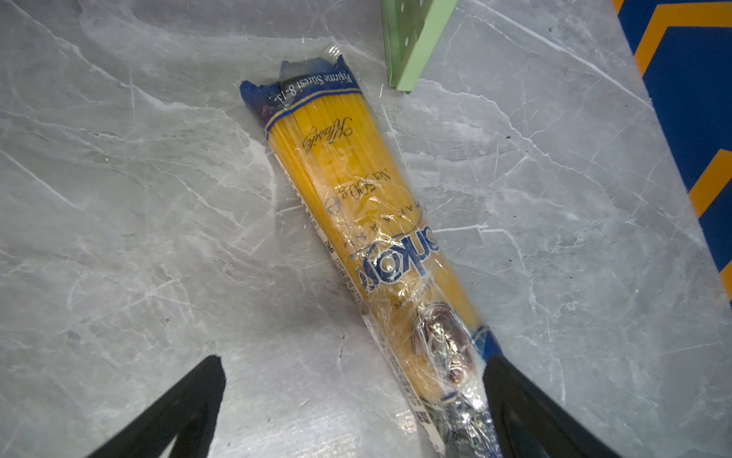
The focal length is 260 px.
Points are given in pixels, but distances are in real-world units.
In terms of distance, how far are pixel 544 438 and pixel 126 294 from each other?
20.1 cm

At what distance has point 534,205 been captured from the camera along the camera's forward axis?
0.682 ft

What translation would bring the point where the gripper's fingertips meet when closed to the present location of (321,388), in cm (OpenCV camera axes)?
(-2.0, 4.5, 6.3)

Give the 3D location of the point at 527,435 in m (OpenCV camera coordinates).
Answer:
(0.053, 0.062, 0.079)

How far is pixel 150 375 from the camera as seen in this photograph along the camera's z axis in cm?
14.4

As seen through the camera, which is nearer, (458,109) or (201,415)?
(201,415)

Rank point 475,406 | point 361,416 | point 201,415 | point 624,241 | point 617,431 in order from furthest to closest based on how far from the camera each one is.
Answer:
point 624,241 → point 617,431 → point 361,416 → point 475,406 → point 201,415

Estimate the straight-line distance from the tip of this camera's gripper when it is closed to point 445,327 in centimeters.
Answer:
7.0

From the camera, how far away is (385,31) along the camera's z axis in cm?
21.3

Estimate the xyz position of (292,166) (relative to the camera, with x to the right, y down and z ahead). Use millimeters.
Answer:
(-39, -30, 155)

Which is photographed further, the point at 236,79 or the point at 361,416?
the point at 236,79

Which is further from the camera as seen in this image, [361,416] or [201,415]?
[361,416]

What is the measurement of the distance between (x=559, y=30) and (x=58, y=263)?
17.00 inches

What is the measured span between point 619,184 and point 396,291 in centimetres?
23.6

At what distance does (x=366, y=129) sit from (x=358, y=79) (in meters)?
0.065

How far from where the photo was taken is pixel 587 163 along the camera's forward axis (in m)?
0.226

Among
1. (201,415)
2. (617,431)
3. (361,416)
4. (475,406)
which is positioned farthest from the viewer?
(617,431)

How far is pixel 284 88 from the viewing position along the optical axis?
15.3 centimetres

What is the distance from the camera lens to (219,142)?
0.175 metres

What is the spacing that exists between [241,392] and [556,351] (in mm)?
216

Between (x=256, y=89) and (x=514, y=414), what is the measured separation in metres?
0.183

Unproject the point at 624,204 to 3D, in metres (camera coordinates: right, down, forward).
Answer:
(0.234, -0.014, 0.224)

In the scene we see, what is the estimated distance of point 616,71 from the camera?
0.832 feet

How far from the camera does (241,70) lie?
187mm

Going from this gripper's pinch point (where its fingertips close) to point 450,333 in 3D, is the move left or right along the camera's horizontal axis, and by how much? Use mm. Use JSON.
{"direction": "right", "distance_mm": 53}

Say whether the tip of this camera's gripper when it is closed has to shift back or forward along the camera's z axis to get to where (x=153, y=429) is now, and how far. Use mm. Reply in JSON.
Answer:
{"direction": "back", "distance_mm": 31}

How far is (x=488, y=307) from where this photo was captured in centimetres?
18.5
